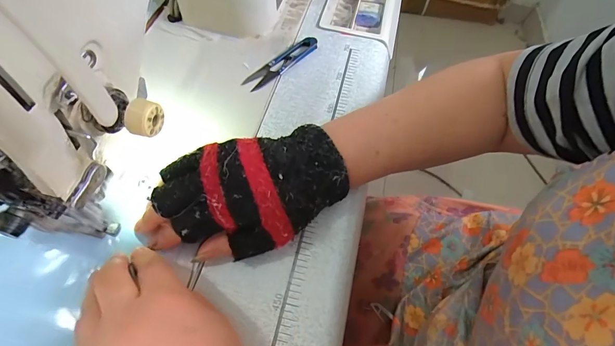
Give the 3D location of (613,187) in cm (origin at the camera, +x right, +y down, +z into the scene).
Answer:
(18.3, 0.9, 19.8)

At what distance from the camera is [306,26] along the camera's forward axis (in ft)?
1.40

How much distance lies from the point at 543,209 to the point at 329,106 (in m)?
0.21

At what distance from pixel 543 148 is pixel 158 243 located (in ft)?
1.09

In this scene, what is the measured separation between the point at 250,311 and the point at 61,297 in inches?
5.54

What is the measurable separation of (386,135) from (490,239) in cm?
23.2

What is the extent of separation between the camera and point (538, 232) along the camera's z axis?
0.23 metres

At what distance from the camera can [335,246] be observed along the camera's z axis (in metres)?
0.28

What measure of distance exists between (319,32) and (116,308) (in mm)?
363

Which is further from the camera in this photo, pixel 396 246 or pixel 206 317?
pixel 396 246

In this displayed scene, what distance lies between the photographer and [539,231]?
227mm

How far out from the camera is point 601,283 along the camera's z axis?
17.7 cm

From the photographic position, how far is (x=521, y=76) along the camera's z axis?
28.7cm

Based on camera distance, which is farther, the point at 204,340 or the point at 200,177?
the point at 200,177

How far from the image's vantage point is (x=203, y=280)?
0.833 ft

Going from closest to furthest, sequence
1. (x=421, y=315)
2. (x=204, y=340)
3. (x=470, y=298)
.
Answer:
1. (x=204, y=340)
2. (x=470, y=298)
3. (x=421, y=315)

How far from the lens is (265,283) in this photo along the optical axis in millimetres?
258

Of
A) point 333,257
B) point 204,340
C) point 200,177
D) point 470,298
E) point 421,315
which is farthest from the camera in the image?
point 421,315

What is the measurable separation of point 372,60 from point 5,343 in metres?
0.41

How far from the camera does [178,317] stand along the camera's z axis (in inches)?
7.49

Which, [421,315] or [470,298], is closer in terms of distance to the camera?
[470,298]

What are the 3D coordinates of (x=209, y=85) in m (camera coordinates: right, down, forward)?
(-0.107, -0.096, 0.363)

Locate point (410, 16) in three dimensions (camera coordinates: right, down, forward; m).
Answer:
(0.507, -0.765, 1.623)
